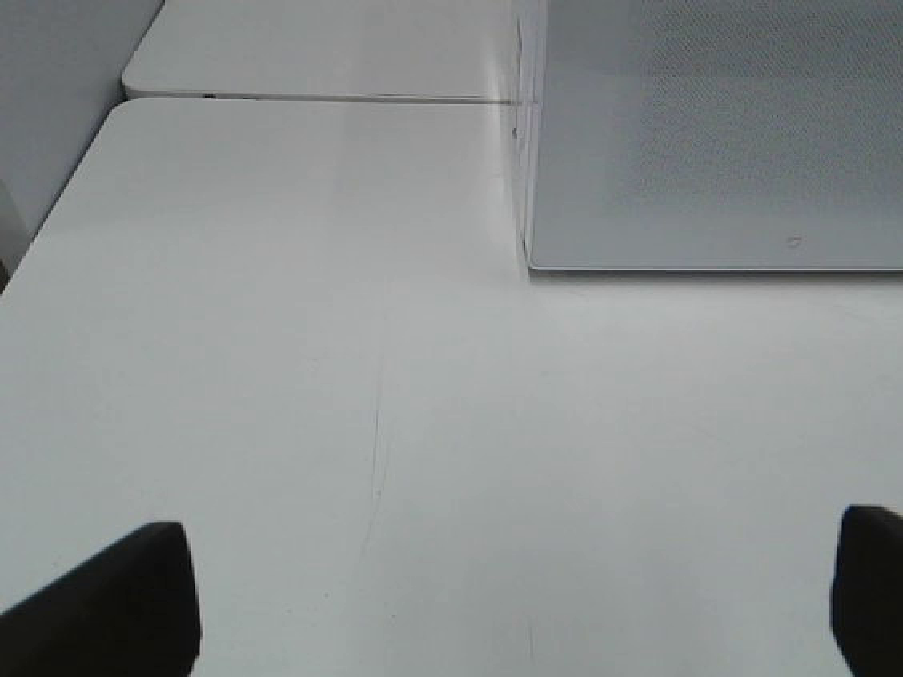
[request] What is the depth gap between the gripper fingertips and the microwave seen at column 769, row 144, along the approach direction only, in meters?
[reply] 0.376 m
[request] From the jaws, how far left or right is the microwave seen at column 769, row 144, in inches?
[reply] 6.2 in right
